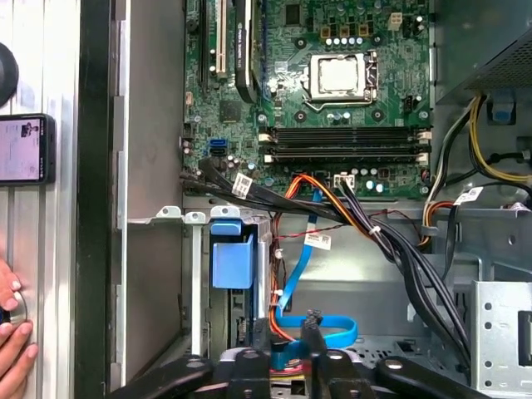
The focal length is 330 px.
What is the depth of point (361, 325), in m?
0.336
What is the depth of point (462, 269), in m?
0.312
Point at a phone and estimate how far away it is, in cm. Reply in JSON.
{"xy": [26, 149], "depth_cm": 36.2}
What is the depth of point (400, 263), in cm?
25.0
